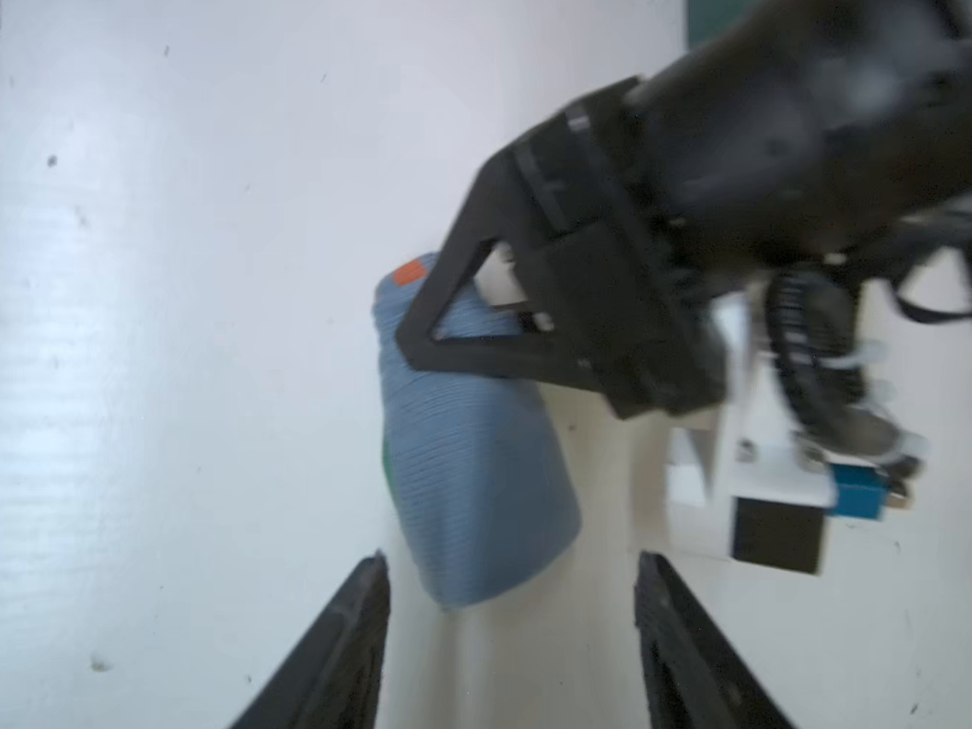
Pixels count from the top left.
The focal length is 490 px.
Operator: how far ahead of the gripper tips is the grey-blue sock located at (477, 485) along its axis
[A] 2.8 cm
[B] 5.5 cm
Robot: B
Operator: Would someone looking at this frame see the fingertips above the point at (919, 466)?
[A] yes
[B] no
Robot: B
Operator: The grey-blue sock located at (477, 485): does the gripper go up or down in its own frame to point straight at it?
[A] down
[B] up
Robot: A
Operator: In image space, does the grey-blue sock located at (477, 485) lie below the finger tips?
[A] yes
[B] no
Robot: B
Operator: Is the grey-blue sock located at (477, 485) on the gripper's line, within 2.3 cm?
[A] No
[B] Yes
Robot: A
